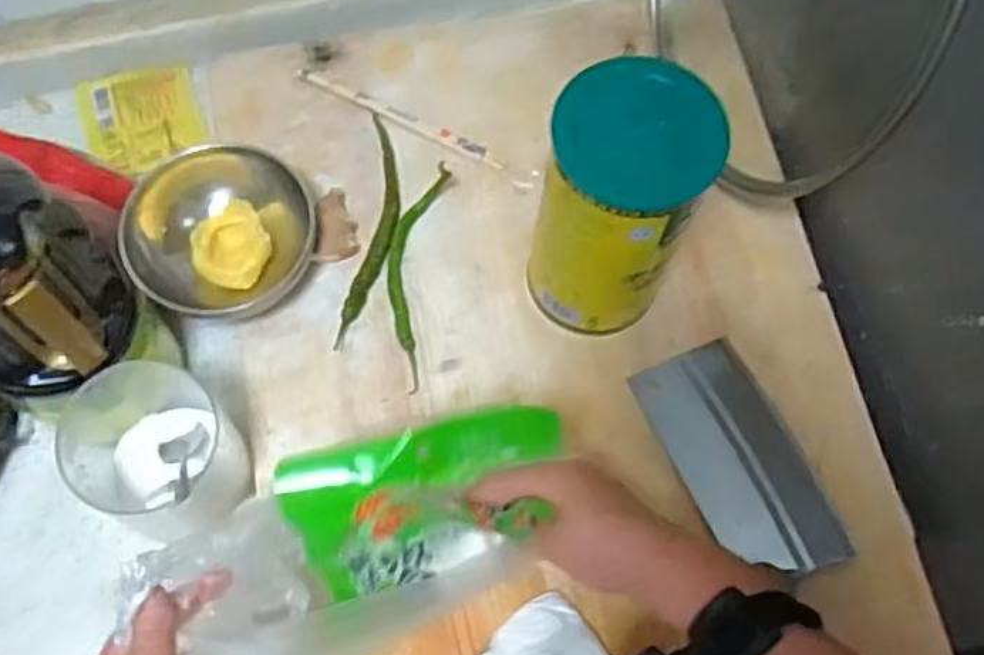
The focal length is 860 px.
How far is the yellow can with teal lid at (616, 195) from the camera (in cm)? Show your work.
Edges: (651, 55), (607, 335)
Actual size ≈ 19.1 cm
Apparent size = sqrt((651 - 607)^2 + (335 - 55)^2) = 283 px
Depth = focal length * actual size / apparent size = 860 * 19.1 / 283 = 58.0 cm
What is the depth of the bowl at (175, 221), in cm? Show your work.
Edges: (117, 234), (319, 234)
Actual size ≈ 15.1 cm
Apparent size = 319 - 117 = 202 px
Depth = focal length * actual size / apparent size = 860 * 15.1 / 202 = 64.3 cm
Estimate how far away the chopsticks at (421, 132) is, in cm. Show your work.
Edges: (297, 71), (539, 185)
Actual size ≈ 21.9 cm
Apparent size = sqrt((539 - 297)^2 + (185 - 71)^2) = 268 px
Depth = focal length * actual size / apparent size = 860 * 21.9 / 268 = 70.3 cm
